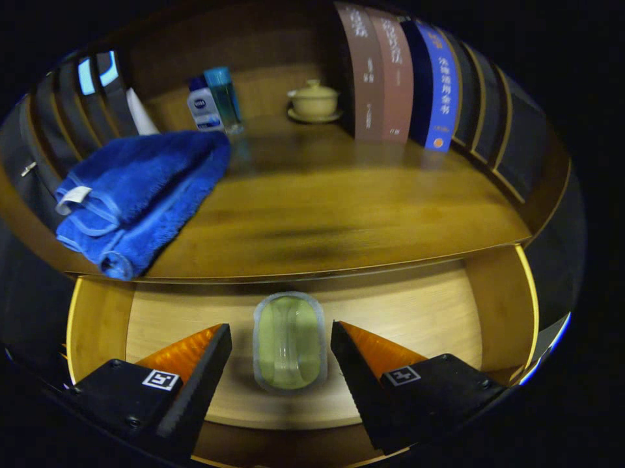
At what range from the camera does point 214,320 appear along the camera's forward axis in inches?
7.93

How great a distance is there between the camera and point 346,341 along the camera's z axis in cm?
11.3

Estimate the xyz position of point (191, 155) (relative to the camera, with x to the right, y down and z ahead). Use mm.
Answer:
(-102, -81, 153)

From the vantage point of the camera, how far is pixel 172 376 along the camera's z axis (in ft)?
0.169

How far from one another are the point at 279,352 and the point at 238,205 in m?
0.162

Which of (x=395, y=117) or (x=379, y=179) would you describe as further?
(x=395, y=117)

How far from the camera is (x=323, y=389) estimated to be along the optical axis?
0.155 metres

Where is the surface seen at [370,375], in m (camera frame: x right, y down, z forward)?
(0.029, 0.070, 0.072)

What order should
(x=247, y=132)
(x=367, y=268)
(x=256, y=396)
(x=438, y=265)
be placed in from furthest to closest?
(x=247, y=132) → (x=438, y=265) → (x=256, y=396) → (x=367, y=268)

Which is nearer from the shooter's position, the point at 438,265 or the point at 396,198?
the point at 396,198

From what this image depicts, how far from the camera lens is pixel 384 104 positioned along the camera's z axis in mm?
195

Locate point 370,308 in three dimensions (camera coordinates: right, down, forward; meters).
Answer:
(0.066, 0.091, 0.213)

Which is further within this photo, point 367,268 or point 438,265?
point 438,265

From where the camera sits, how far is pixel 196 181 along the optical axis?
0.165 m

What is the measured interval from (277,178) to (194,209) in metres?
0.081

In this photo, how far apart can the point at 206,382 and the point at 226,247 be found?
0.101m

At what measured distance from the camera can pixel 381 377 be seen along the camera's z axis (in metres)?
0.066

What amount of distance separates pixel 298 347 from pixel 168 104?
49.0 cm

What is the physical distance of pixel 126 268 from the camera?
100mm

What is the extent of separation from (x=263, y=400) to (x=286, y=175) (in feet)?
0.855

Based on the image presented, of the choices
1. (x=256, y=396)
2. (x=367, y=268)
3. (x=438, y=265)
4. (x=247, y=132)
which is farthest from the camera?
(x=247, y=132)

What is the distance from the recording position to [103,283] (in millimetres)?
160

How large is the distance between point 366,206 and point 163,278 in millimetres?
162
